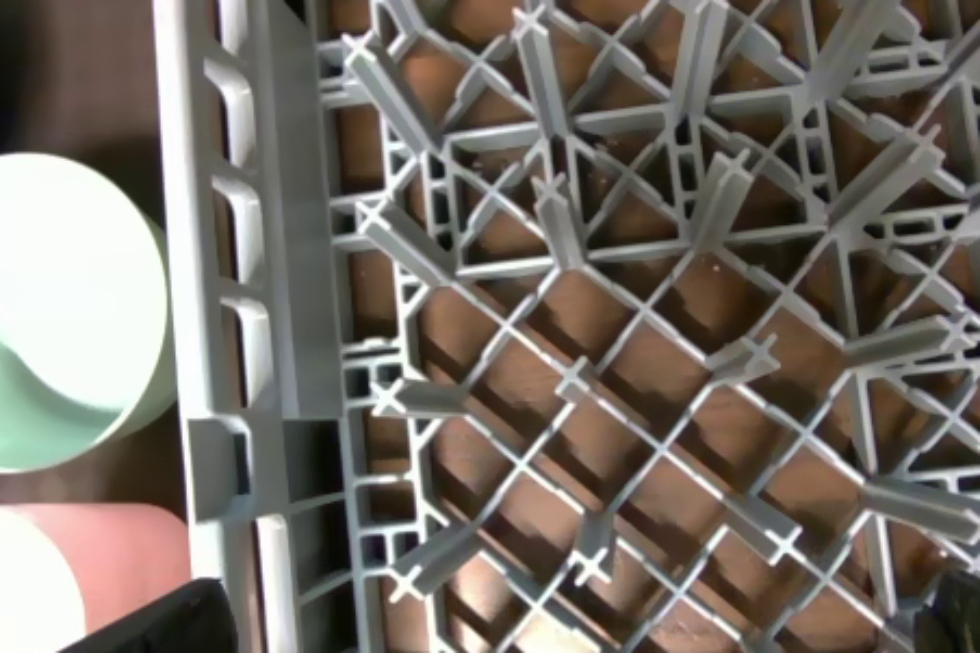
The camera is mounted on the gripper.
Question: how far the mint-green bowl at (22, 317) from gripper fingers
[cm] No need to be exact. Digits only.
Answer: 32

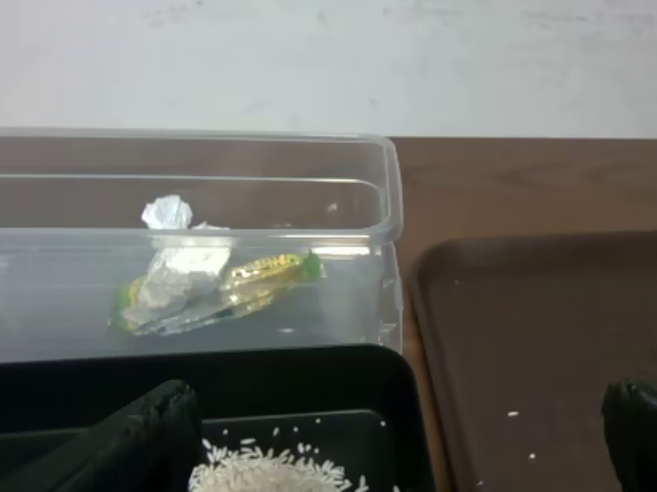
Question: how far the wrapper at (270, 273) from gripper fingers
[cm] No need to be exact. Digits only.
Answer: 20

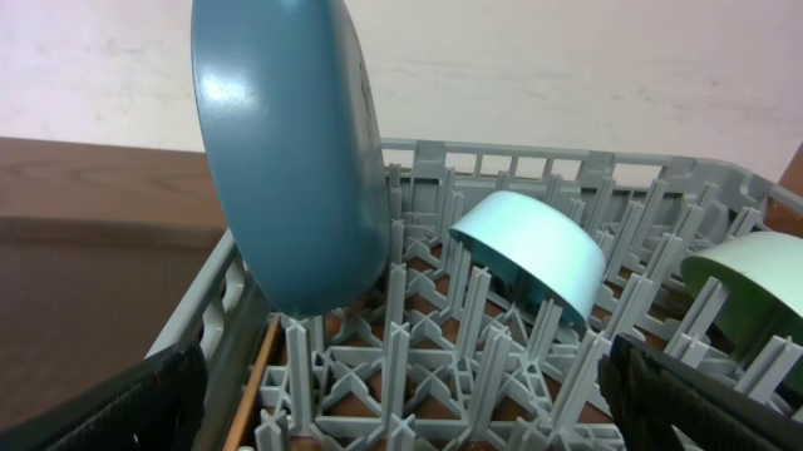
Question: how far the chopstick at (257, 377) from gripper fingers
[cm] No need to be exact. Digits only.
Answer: 20

